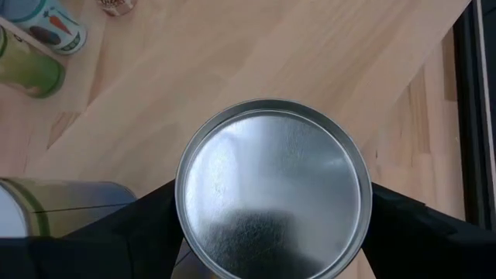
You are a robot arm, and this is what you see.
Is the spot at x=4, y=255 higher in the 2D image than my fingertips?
No.
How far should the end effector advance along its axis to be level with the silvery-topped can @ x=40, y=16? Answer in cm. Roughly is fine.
Around 26 cm to go.
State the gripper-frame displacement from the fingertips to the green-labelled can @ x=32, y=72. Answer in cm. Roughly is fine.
The move is 30 cm to the left, 2 cm up and 25 cm forward.
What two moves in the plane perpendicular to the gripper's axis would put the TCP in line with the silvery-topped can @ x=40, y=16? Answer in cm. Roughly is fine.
About 27 cm to the left and 9 cm up.
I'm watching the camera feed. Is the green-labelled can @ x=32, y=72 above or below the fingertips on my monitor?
In the picture, the green-labelled can @ x=32, y=72 is above the fingertips.
